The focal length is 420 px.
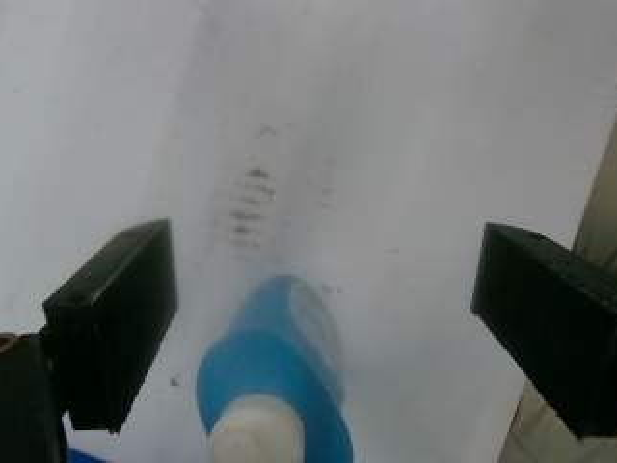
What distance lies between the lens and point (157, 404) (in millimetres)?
332

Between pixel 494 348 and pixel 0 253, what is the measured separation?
0.40 meters

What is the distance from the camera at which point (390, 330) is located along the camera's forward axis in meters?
0.32

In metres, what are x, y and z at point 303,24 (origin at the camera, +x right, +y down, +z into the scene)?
(-0.004, -0.156, 0.315)

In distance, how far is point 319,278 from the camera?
0.32 m

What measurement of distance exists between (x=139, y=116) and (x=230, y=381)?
0.24 m

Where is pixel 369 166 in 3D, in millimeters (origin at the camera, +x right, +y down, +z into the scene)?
(45, -49, 318)

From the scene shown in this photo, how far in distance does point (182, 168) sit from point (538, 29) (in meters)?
0.28

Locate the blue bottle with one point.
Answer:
(278, 367)

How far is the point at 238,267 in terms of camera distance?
32.5 centimetres

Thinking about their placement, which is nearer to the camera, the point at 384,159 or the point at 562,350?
the point at 562,350

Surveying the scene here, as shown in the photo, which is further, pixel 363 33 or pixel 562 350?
pixel 363 33

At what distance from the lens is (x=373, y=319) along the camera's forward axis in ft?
1.06

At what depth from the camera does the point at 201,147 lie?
0.32 m

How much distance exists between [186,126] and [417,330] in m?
0.24

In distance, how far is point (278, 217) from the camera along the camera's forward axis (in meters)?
0.32

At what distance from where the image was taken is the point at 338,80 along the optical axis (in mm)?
316
